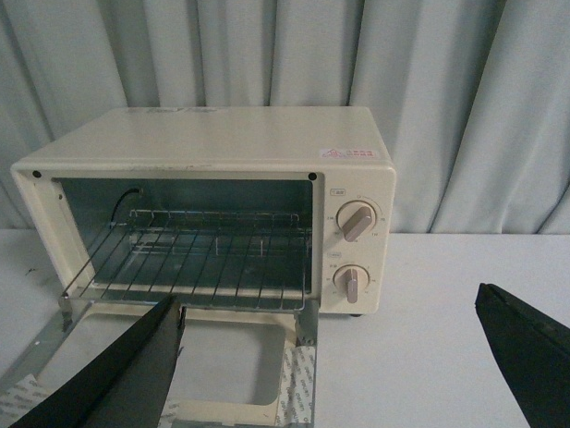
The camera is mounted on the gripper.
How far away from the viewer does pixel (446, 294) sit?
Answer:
The depth is 47.9 centimeters.
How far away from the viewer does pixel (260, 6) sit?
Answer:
The depth is 42.4 centimeters.
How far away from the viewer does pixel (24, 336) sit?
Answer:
The depth is 42.2 centimeters.
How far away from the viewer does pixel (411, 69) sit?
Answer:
The depth is 44.9 centimeters.
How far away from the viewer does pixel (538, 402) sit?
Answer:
The depth is 8.0 centimeters.
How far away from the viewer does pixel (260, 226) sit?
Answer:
The depth is 53.8 centimeters.
